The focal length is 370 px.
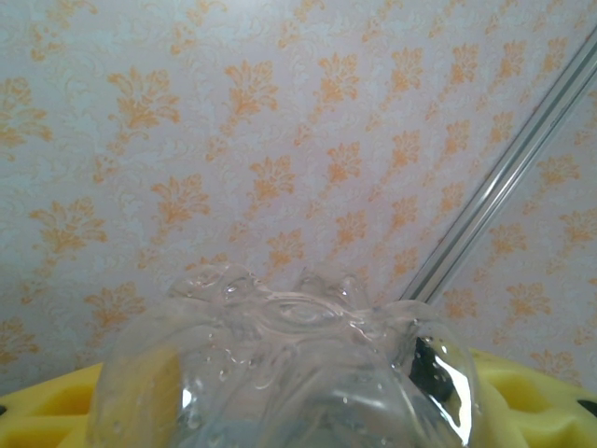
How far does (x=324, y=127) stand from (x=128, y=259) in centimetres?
23.6

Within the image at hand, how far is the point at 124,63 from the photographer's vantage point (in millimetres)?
274

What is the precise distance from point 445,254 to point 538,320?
15.1 cm

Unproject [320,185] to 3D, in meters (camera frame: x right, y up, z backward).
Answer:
(0.030, 0.045, -0.420)

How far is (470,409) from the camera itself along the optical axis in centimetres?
6.4

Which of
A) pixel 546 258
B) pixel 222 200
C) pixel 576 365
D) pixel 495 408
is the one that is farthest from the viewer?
pixel 546 258

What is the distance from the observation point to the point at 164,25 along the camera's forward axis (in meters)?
0.276

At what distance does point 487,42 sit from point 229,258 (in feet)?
1.348

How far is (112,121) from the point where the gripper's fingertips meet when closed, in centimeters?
26.7

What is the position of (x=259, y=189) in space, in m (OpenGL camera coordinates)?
(-0.036, 0.036, -0.382)

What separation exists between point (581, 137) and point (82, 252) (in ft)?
2.174

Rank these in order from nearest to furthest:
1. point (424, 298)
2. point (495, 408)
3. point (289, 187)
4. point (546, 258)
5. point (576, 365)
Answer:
1. point (495, 408)
2. point (289, 187)
3. point (576, 365)
4. point (546, 258)
5. point (424, 298)

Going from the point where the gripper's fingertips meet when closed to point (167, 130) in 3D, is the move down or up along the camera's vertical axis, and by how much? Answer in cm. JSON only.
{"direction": "up", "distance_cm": 11.5}

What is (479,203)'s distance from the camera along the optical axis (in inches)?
22.49

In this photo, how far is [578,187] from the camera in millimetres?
515

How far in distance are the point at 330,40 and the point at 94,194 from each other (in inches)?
10.04

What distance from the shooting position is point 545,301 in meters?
0.492

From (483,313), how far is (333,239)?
0.866 feet

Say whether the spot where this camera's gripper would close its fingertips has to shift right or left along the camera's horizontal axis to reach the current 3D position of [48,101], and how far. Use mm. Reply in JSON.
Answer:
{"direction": "left", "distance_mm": 177}

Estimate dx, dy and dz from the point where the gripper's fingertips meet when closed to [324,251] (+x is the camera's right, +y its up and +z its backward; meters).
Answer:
(0.037, 0.001, -0.377)

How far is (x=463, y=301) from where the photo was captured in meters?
0.563

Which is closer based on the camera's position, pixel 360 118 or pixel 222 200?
pixel 222 200

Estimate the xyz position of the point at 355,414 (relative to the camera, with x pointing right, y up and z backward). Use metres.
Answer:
(0.011, -0.033, -0.064)

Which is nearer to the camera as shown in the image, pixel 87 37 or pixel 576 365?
pixel 87 37

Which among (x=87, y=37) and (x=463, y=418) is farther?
(x=87, y=37)

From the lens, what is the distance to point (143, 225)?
336mm

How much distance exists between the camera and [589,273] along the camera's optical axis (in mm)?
472
